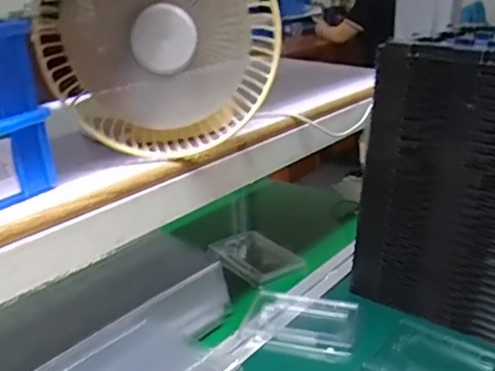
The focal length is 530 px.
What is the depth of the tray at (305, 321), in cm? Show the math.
Edge pixels: (240, 324), (355, 340)
Physical size ≈ 13.8 cm
Apparent size = √((355 - 240)² + (340 - 324)²) = 116 px
Depth = focal length · physical size / apparent size = 530 · 13.8 / 116 = 63.1 cm
